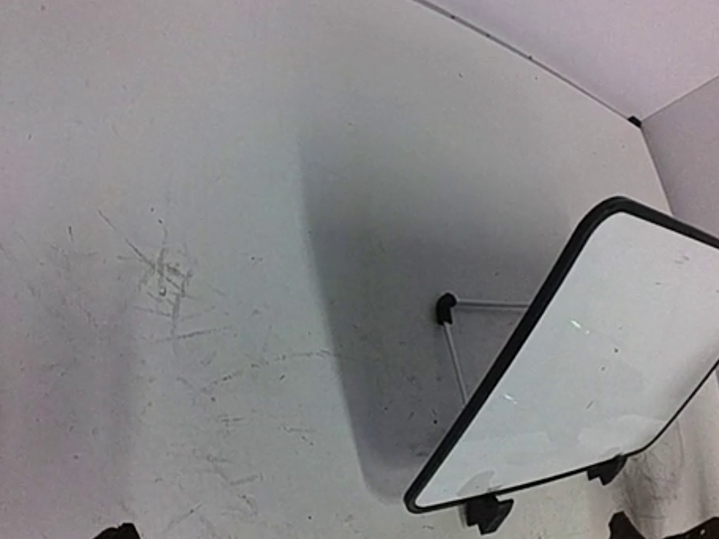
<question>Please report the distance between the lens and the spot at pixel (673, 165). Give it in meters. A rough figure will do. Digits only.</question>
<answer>0.80</answer>
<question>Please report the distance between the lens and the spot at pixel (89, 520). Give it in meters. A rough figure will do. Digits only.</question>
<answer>0.22</answer>
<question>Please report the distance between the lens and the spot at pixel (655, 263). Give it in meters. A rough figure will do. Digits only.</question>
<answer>0.24</answer>
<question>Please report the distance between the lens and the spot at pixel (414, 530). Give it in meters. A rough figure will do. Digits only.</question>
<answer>0.31</answer>
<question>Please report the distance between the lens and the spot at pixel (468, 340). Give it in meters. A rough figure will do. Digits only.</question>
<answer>0.40</answer>
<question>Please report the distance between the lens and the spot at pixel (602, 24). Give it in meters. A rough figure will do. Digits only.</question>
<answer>0.64</answer>
